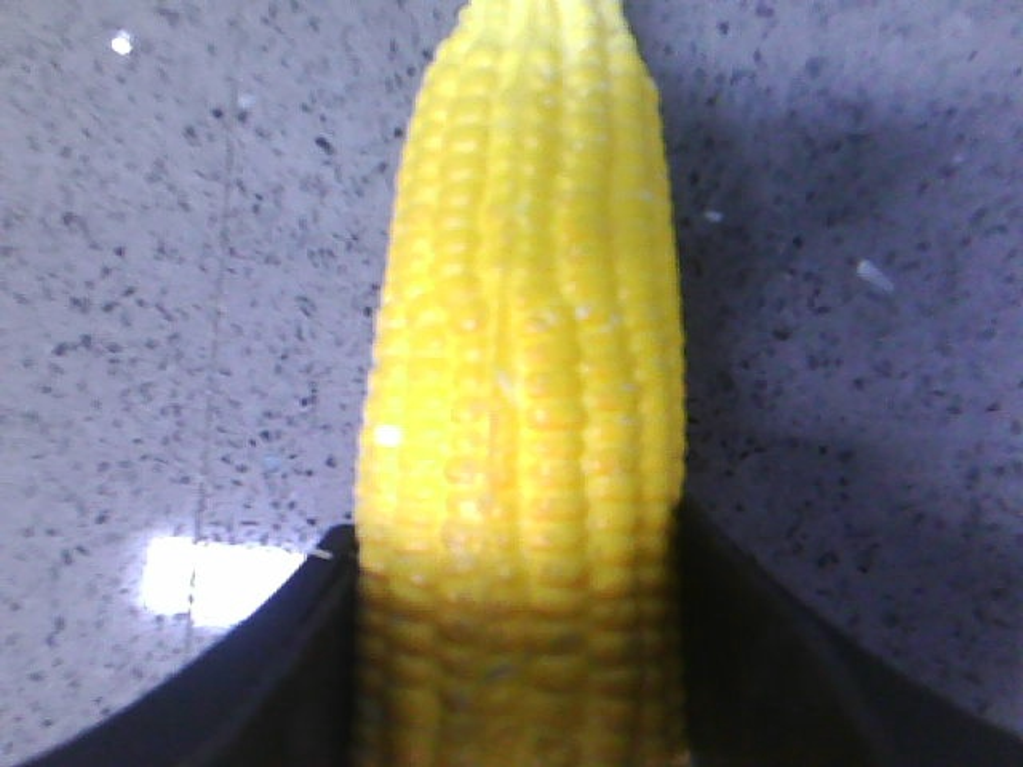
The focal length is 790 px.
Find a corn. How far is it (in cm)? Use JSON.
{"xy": [520, 478], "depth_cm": 9.5}
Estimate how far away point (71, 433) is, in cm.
15.7
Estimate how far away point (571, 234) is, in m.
0.103
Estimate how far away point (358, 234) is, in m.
0.154
